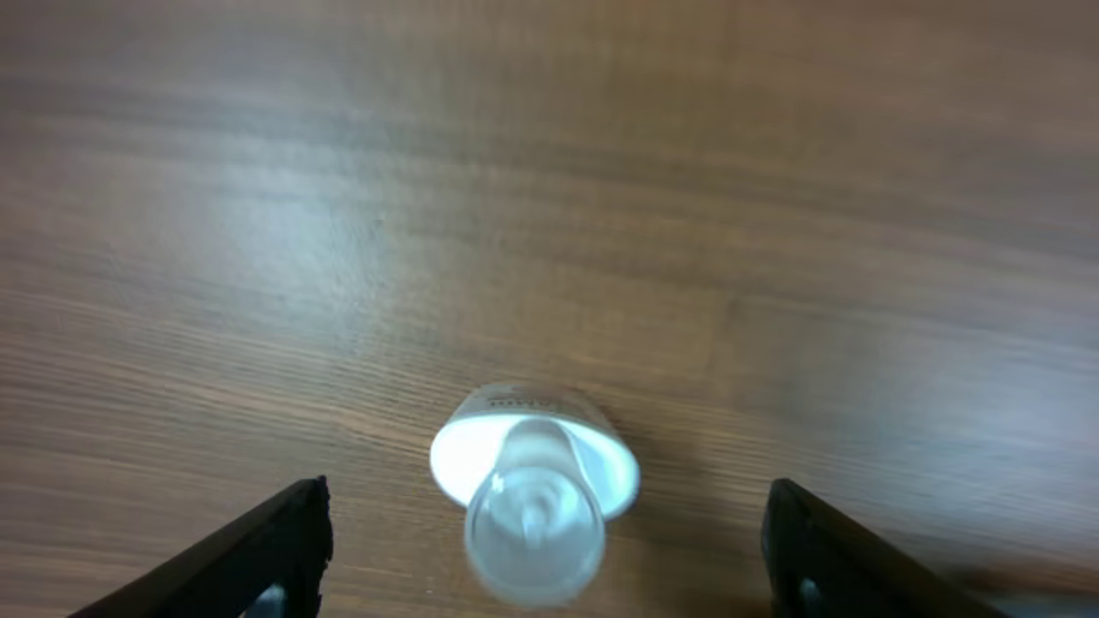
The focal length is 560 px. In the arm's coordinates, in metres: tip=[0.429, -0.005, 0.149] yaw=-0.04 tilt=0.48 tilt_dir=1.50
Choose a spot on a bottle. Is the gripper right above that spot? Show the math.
Bottle: pixel (533, 457)
Where the gripper would land: (546, 467)
Gap right in the picture ≈ -0.003 m
Gap up in the picture ≈ 0.001 m
Picture right, in the arm's axes = (cos(yaw), sin(yaw)) = (cos(-0.04), sin(-0.04)) = (0.999, -0.040)
Picture up, in the arm's axes = (-sin(yaw), cos(yaw)) = (0.040, 0.999)
Move = gap right × picture right + gap up × picture up = -0.003 × (0.999, -0.040) + 0.001 × (0.040, 0.999) = (-0.003, 0.001) m
Goal = tip + move = (0.429, -0.005) + (-0.003, 0.001) = (0.426, -0.004) m
Distance to move = √((-0.003)² + 0.001²) = 0.003 m
Lined up (within 0.02 m)? 0.003 < 0.02, so yes
